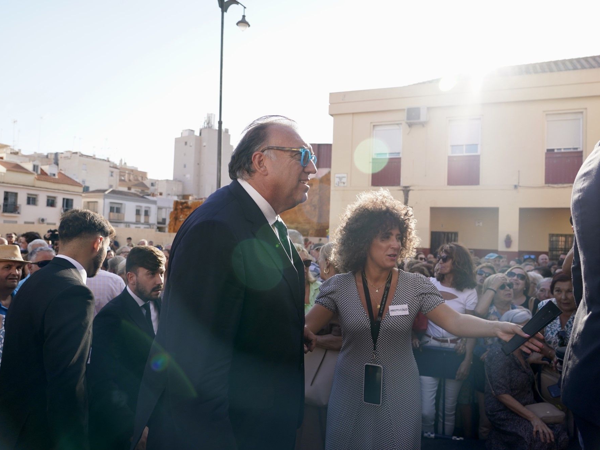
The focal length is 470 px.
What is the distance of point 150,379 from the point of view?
189cm

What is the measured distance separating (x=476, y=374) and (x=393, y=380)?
2754 millimetres

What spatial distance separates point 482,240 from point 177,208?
1818 centimetres

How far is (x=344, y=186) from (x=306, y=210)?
5.65 meters

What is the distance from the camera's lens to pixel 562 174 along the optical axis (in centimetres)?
1464

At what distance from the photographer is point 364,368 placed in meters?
2.92

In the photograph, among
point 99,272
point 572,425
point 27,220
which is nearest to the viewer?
point 572,425

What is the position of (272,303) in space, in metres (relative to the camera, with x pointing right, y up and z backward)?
(-0.10, -0.31, -1.84)

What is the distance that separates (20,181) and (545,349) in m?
52.3

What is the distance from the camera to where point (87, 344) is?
271cm

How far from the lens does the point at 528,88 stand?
48.5 feet

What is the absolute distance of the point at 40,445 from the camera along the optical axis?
2.60 m

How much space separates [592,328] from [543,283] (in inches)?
195

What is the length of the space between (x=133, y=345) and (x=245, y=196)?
6.63 feet

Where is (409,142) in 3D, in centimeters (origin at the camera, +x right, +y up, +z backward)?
(380, 287, -1647)

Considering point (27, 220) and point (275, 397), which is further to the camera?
point (27, 220)

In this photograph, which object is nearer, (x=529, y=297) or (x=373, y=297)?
(x=373, y=297)

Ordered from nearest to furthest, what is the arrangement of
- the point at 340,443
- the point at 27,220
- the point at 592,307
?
the point at 592,307
the point at 340,443
the point at 27,220

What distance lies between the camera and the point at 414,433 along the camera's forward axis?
2.83m

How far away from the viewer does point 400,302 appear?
2.96 meters

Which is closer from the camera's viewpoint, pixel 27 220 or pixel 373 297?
pixel 373 297

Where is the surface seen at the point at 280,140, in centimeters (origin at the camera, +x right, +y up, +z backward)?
(-9, 38, -213)

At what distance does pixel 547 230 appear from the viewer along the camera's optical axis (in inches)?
623
